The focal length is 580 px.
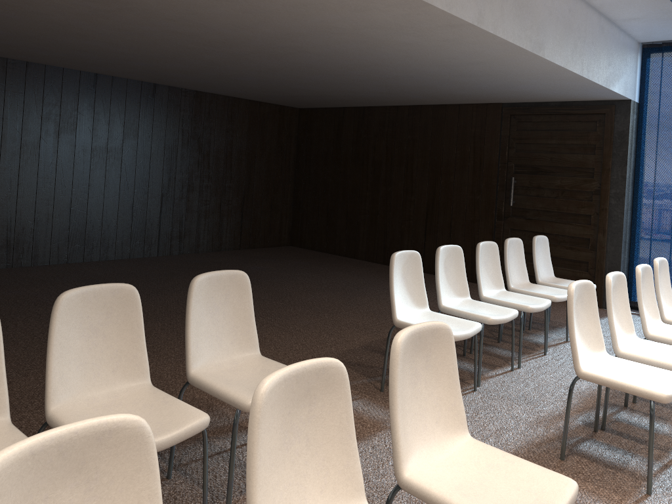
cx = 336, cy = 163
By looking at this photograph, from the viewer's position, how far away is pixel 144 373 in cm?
243

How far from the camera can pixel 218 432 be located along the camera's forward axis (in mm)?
3045

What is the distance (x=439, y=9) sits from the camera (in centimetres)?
355

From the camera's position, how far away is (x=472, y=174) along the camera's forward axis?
7.93 m

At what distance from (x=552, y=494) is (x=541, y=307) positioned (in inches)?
114

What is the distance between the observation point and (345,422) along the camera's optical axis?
1671 mm

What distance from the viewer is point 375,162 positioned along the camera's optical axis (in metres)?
9.07

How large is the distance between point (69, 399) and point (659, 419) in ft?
11.3

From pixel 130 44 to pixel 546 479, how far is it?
486 cm

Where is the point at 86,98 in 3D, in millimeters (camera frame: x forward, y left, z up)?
(7406, 3215, 838)

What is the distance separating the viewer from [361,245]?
916 centimetres

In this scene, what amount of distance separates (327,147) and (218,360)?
23.4 feet

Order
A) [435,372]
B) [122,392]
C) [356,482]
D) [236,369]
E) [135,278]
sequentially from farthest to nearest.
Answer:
1. [135,278]
2. [236,369]
3. [122,392]
4. [435,372]
5. [356,482]

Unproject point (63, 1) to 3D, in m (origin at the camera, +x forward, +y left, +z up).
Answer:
(3.97, 1.88, 1.11)

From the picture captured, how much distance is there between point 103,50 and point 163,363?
3.27m

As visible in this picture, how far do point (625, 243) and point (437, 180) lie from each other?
2578 millimetres

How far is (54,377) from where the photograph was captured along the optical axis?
7.08 ft

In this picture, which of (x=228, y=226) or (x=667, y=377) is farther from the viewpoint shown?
(x=228, y=226)

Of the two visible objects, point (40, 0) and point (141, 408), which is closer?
point (141, 408)

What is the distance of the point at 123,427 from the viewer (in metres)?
1.20

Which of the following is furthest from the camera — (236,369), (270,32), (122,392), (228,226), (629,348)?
(228,226)

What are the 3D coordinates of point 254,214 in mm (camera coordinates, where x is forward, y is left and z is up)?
(9601, 1353, -864)

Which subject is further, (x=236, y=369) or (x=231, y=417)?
(x=231, y=417)
